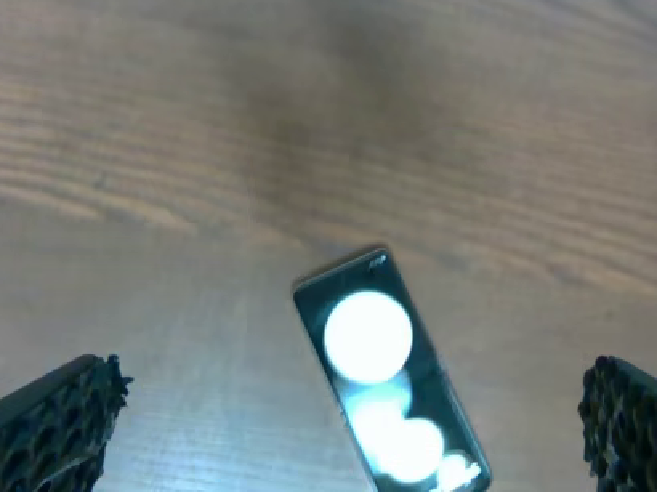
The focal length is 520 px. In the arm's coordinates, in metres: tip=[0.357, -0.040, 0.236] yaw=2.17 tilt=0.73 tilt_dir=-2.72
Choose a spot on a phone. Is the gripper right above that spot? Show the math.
Phone: pixel (422, 457)
Going straight down, the gripper lands at: (290, 354)
Offset right in the picture ≈ 0.083 m
Offset up in the picture ≈ -0.061 m
Picture right, in the arm's axes = (cos(yaw), sin(yaw)) = (cos(2.17), sin(2.17)) = (-0.564, 0.826)
Picture up, in the arm's axes = (-sin(yaw), cos(yaw)) = (-0.826, -0.564)
Move = offset right · picture right + offset up · picture up = 0.083 · (-0.564, 0.826) + (-0.061) · (-0.826, -0.564) = (0.004, 0.103) m
New position = tip + move = (0.357, -0.040) + (0.004, 0.103) = (0.361, 0.063) m
Distance to move = √(0.004² + 0.103²) = 0.103 m
Lined up (within 0.02 m)? 0.103 ≥ 0.02, so no
